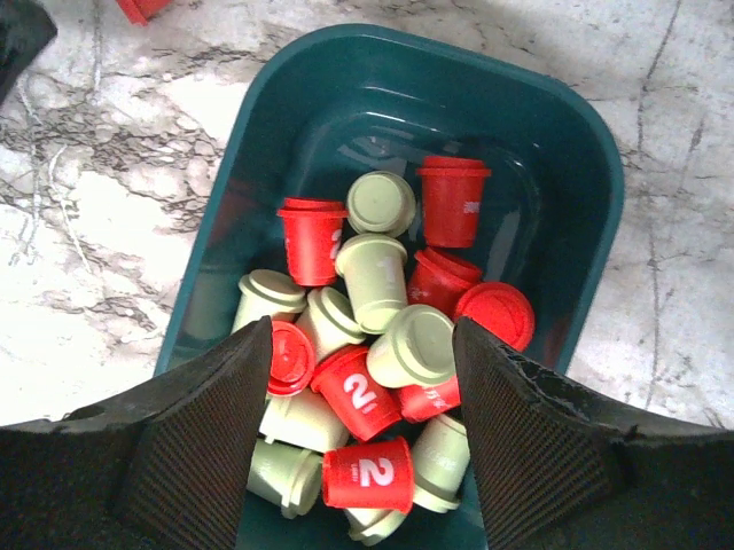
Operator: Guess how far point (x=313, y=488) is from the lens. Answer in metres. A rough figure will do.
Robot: 0.24 m
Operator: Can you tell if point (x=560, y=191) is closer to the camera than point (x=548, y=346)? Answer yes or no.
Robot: no
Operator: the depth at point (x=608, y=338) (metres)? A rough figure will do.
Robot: 0.24 m
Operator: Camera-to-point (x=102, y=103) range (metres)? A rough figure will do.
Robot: 0.27 m
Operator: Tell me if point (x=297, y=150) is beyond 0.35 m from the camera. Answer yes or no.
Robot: no
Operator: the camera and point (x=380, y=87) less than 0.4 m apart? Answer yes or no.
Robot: yes
